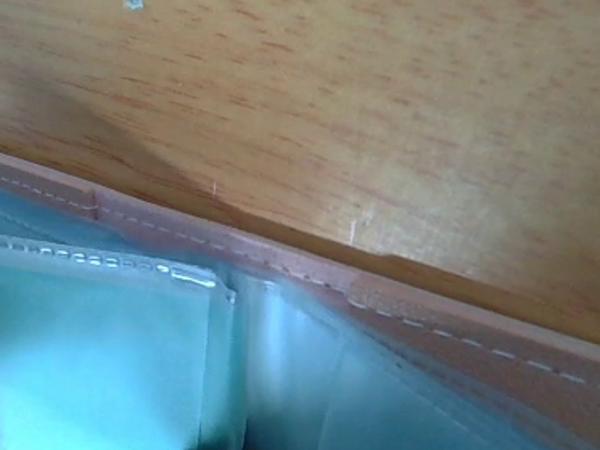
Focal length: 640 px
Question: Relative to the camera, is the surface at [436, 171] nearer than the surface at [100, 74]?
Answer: yes

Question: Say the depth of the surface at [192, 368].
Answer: 0.087 m

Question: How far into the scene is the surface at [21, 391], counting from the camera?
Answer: 0.098 m

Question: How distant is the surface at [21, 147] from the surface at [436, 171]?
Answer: 0.071 m

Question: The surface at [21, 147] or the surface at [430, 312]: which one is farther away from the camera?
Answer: the surface at [21, 147]

